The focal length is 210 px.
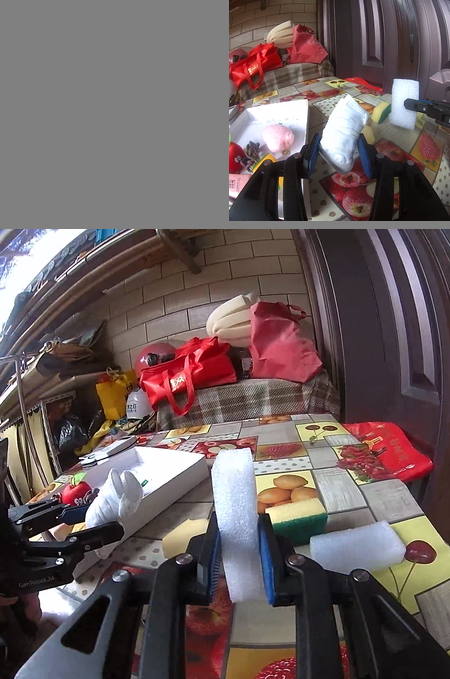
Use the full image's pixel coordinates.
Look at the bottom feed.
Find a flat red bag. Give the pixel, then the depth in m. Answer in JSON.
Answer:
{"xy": [391, 454], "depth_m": 0.500}

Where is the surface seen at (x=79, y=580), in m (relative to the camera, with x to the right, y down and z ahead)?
(-0.187, 0.154, 0.186)

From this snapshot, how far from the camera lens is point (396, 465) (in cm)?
46.0

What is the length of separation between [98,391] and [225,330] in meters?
0.71

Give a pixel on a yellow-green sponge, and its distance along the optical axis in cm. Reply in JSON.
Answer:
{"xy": [297, 516], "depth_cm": 18.9}

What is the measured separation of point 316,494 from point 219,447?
29.2 centimetres

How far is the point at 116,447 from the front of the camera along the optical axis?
0.59 metres

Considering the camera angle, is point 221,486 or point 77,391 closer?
point 221,486

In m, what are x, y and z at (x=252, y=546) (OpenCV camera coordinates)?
(0.014, 0.048, 0.103)

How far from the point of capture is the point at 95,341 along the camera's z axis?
102.8 cm

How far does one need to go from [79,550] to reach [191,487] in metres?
0.24

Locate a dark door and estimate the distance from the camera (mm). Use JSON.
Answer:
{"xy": [398, 332], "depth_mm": 440}

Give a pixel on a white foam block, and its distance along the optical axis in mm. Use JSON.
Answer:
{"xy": [233, 484], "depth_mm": 100}

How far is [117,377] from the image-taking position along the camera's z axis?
1.03 meters

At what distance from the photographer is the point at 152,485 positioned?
0.39m

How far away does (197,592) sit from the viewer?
0.06 m

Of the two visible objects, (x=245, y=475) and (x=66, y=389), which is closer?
(x=245, y=475)

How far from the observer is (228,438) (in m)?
0.59

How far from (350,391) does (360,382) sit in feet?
0.18

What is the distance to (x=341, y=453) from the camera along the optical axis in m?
0.37

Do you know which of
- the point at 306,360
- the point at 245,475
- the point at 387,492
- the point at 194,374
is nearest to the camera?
the point at 245,475

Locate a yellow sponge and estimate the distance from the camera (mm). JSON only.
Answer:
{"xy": [184, 533], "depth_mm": 202}
